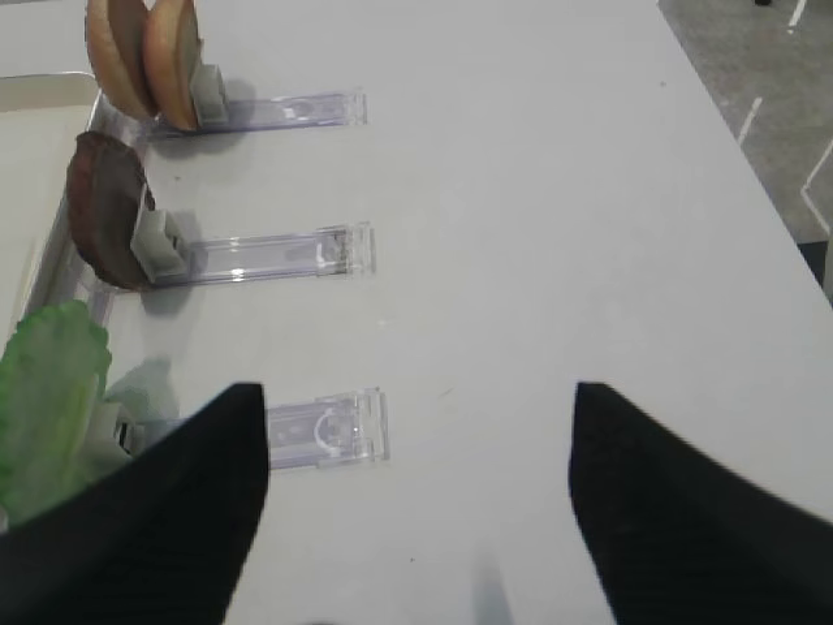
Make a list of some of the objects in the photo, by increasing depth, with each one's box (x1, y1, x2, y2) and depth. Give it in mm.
green toy lettuce: [0, 301, 130, 526]; 278 mm
clear plastic holder: [128, 388, 389, 470]; 342 mm
clear plastic holder: [154, 223, 375, 288]; 417 mm
clear plastic holder: [144, 90, 367, 141]; 506 mm
white tray: [0, 73, 99, 336]; 511 mm

